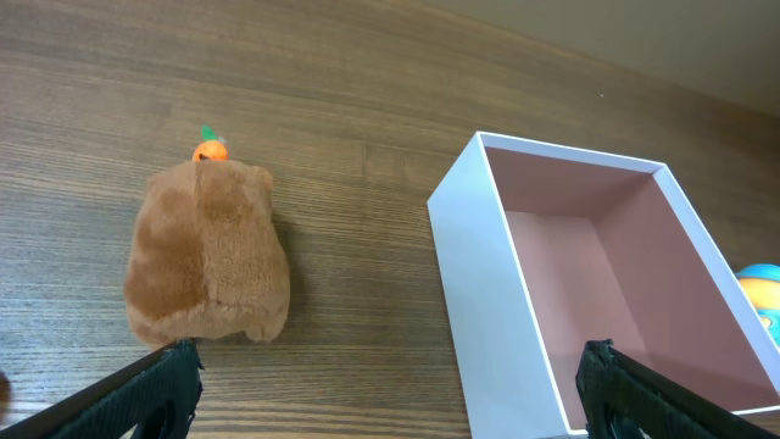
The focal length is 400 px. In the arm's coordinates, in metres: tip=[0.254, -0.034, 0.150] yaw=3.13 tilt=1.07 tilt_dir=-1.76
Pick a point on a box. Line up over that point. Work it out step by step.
Box: pixel (580, 260)
Spot straight below the gripper: (298, 428)
Gap right in the image ≈ 0.241 m
Gap up in the image ≈ 0.150 m
Image right, in the arm's axes = (cos(yaw), sin(yaw)) = (cos(3.13), sin(3.13)) = (-1.000, 0.012)
Image up, in the arm's axes = (-sin(yaw), cos(yaw)) = (-0.012, -1.000)
Move = gap right · image right + gap up · image up = 0.241 · (-1.000, 0.012) + 0.150 · (-0.012, -1.000) = (-0.243, -0.147) m
Goal = tip + move = (0.254, -0.034) + (-0.243, -0.147) = (0.011, -0.181) m
Distance to move = √((-0.243)² + (-0.147)²) = 0.284 m
Lined up to begin with (within 0.02 m)? 0.284 ≥ 0.02, so no
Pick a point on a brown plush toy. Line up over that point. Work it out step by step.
Brown plush toy: pixel (207, 284)
Spot straight below the gripper: (298, 428)
Gap right in the image ≈ -0.058 m
Gap up in the image ≈ 0.050 m
Image right, in the arm's axes = (cos(yaw), sin(yaw)) = (cos(3.13), sin(3.13)) = (-1.000, 0.012)
Image up, in the arm's axes = (-sin(yaw), cos(yaw)) = (-0.012, -1.000)
Move = gap right · image right + gap up · image up = -0.058 · (-1.000, 0.012) + 0.050 · (-0.012, -1.000) = (0.057, -0.051) m
Goal = tip + move = (0.254, -0.034) + (0.057, -0.051) = (0.311, -0.085) m
Distance to move = √(0.057² + (-0.051)²) = 0.076 m
Lined up to begin with (within 0.02 m)? 0.076 ≥ 0.02, so no
